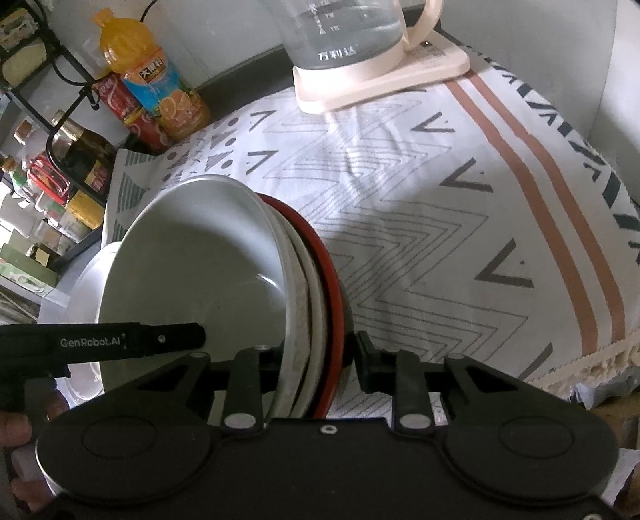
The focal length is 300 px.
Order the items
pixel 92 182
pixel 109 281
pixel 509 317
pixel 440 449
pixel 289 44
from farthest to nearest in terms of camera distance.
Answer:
1. pixel 92 182
2. pixel 289 44
3. pixel 509 317
4. pixel 109 281
5. pixel 440 449

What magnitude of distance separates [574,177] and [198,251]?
0.31 metres

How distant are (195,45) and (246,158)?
0.27 meters

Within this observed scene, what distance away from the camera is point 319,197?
27.2cm

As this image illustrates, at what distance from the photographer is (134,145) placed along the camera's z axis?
42.3 centimetres

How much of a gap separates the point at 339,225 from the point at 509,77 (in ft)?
0.97

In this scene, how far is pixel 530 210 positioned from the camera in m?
0.20

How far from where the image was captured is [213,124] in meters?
0.41

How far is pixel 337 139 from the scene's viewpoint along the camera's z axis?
0.30m

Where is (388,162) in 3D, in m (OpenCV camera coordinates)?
(0.055, -0.094, 0.264)

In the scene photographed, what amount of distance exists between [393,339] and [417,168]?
15.1 centimetres

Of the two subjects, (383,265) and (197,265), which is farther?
(383,265)

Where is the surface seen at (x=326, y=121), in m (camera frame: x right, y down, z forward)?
(-0.004, -0.166, 0.322)

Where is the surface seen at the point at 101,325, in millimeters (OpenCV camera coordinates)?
(-116, 32, 115)

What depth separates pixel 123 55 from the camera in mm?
268

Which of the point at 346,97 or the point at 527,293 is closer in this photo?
the point at 527,293

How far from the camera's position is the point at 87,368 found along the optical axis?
0.28 m

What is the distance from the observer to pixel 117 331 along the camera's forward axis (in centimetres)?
12.4

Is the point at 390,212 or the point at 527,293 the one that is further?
the point at 390,212

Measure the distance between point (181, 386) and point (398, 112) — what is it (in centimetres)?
32.1

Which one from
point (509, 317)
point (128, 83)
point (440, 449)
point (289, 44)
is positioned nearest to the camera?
point (440, 449)

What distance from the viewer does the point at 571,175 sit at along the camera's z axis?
191 millimetres
